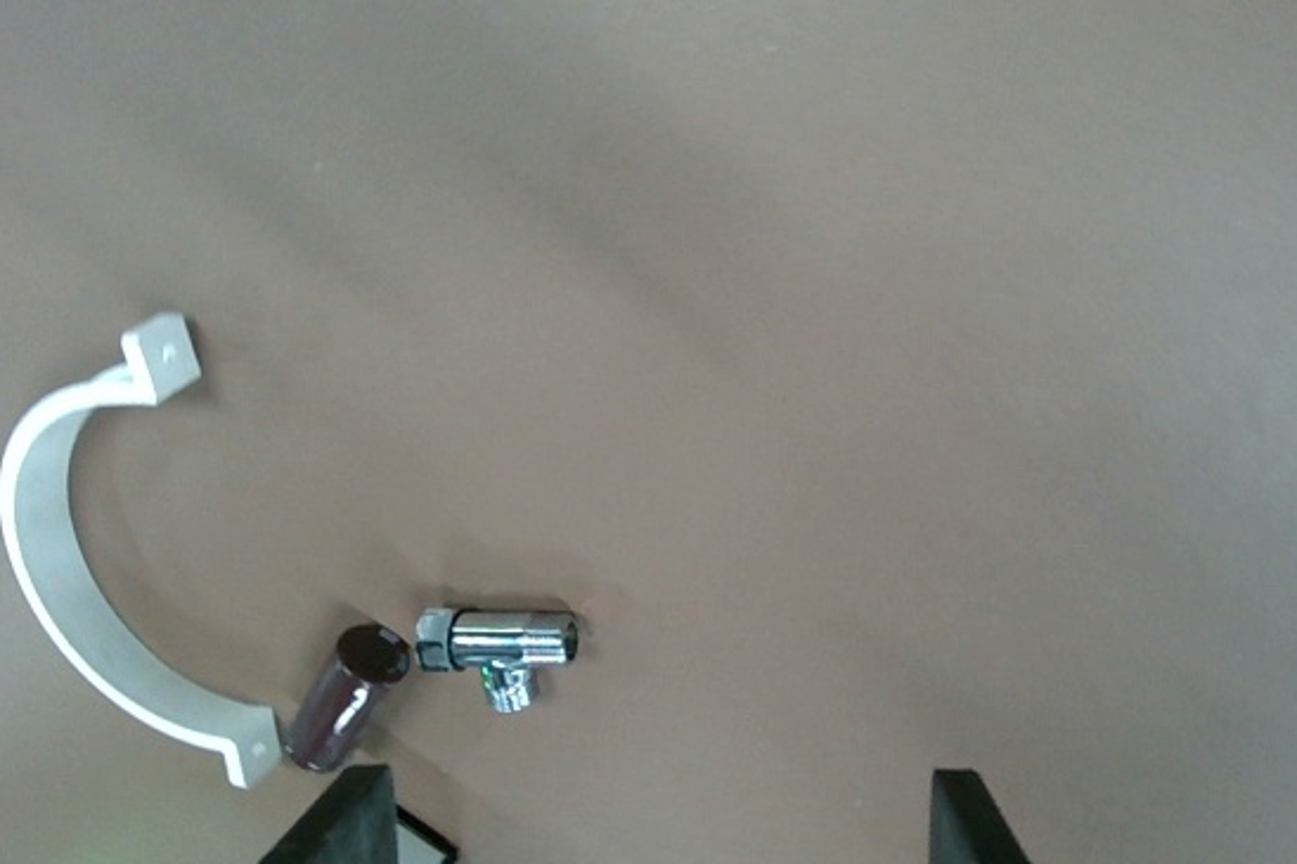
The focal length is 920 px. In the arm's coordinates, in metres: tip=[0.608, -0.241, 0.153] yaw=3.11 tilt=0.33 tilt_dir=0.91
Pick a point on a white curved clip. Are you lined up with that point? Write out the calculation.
White curved clip: pixel (67, 604)
Where the gripper would land: (782, 495)
Error right in the picture ≈ -0.302 m
Error up in the picture ≈ -0.066 m
Picture right, in the arm's axes = (cos(yaw), sin(yaw)) = (cos(3.11), sin(3.11)) = (-1.000, 0.032)
Picture up, in the arm's axes = (-sin(yaw), cos(yaw)) = (-0.032, -1.000)
Move = error right × picture right + error up × picture up = -0.302 × (-1.000, 0.032) + (-0.066) × (-0.032, -1.000) = (0.304, 0.056) m
Target = tip + move = (0.608, -0.241) + (0.304, 0.056) = (0.912, -0.185) m
Distance to move = √(0.304² + 0.056²) = 0.309 m
Lined up (within 0.02 m)? 0.309 ≥ 0.02, so no
